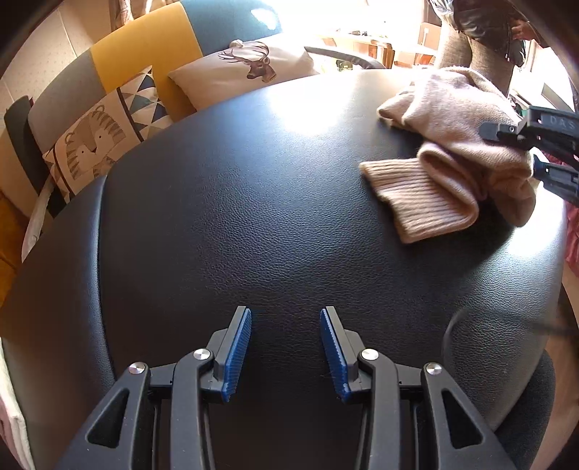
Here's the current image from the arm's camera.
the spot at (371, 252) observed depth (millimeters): 163
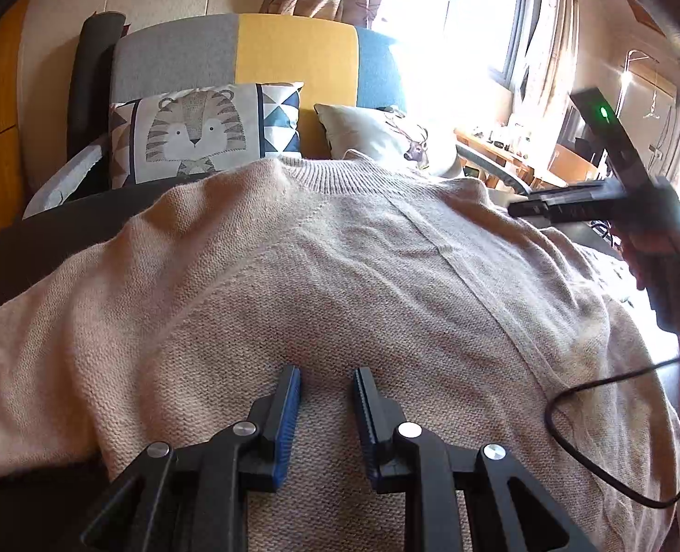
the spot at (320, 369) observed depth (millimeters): 123
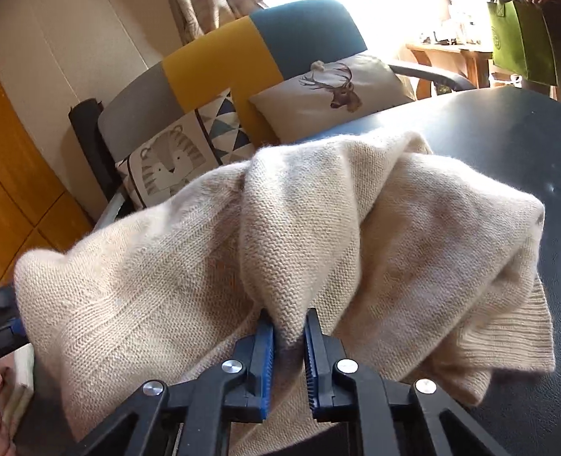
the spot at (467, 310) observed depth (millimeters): 100
